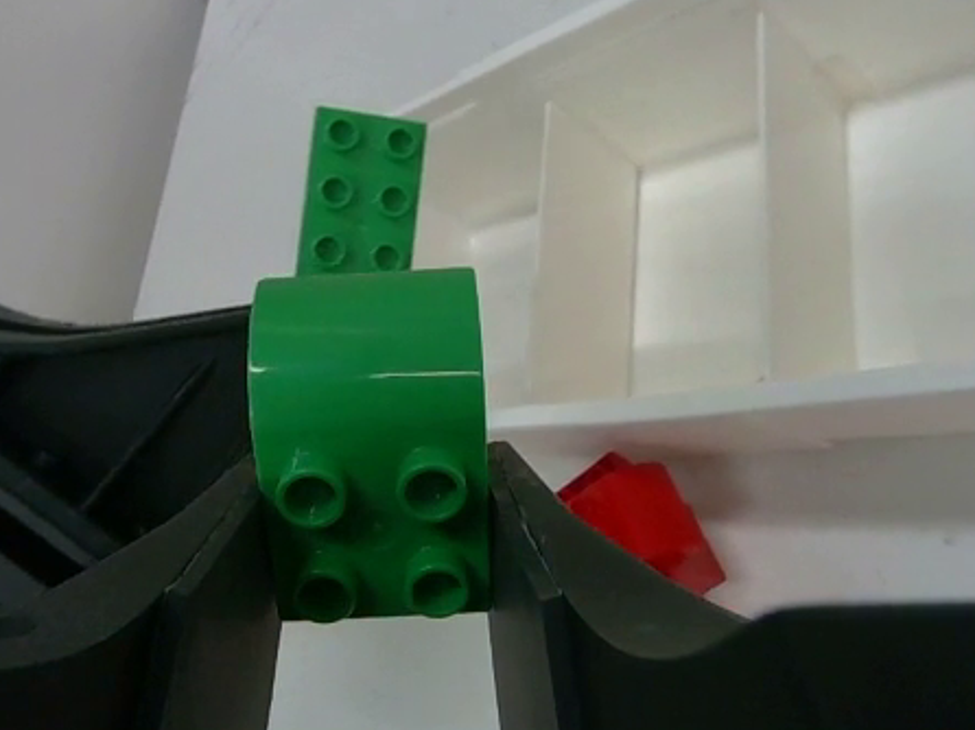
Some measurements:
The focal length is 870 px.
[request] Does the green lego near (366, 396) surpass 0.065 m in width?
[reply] No
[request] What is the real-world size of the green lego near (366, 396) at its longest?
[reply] 0.047 m
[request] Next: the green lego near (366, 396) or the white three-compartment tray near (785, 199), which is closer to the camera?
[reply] The green lego
